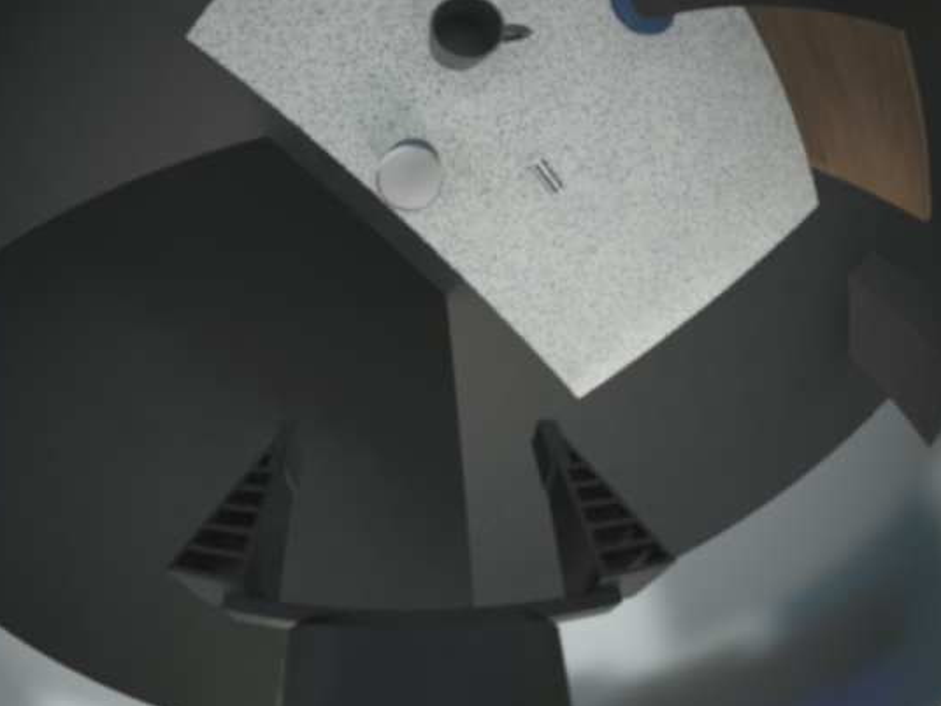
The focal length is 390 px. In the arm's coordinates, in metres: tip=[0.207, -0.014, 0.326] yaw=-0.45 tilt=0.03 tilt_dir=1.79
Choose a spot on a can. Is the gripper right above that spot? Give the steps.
Can: at (409, 176)
Going straight down, the gripper lands at: (423, 198)
Offset right in the image: about -0.012 m
Offset up in the image: about 0.050 m
Image right, in the arm's axes = (cos(yaw), sin(yaw)) = (cos(-0.45), sin(-0.45)) = (0.900, -0.435)
Image up, in the arm's axes = (-sin(yaw), cos(yaw)) = (0.435, 0.900)
Move = offset right * image right + offset up * image up = -0.012 * (0.900, -0.435) + 0.050 * (0.435, 0.900) = (0.011, 0.050) m
New position = tip + move = (0.207, -0.014) + (0.011, 0.050) = (0.218, 0.036) m
Distance to move = sqrt(0.011^2 + 0.050^2) = 0.051 m
Lined up (within 0.02 m)? 0.051 >= 0.02, so no
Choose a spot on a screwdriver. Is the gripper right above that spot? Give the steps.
Screwdriver: at (548, 178)
Going straight down, the gripper lands at: (423, 198)
Offset right in the image: about 0.154 m
Offset up in the image: about 0.037 m
Image right, in the arm's axes = (cos(yaw), sin(yaw)) = (cos(-0.45), sin(-0.45)) = (0.900, -0.435)
Image up, in the arm's axes = (-sin(yaw), cos(yaw)) = (0.435, 0.900)
Move = offset right * image right + offset up * image up = 0.154 * (0.900, -0.435) + 0.037 * (0.435, 0.900) = (0.155, -0.034) m
New position = tip + move = (0.207, -0.014) + (0.155, -0.034) = (0.362, -0.048) m
Distance to move = sqrt(0.155^2 + (-0.034)^2) = 0.159 m
Lined up (within 0.02 m)? 0.159 >= 0.02, so no
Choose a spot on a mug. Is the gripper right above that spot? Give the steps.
Mug: at (469, 30)
Going straight down, the gripper lands at: (423, 198)
Offset right in the image: about 0.053 m
Offset up in the image: about 0.217 m
Image right, in the arm's axes = (cos(yaw), sin(yaw)) = (cos(-0.45), sin(-0.45)) = (0.900, -0.435)
Image up, in the arm's axes = (-sin(yaw), cos(yaw)) = (0.435, 0.900)
Move = offset right * image right + offset up * image up = 0.053 * (0.900, -0.435) + 0.217 * (0.435, 0.900) = (0.142, 0.172) m
New position = tip + move = (0.207, -0.014) + (0.142, 0.172) = (0.349, 0.158) m
Distance to move = sqrt(0.142^2 + 0.172^2) = 0.223 m
Lined up (within 0.02 m)? 0.223 >= 0.02, so no
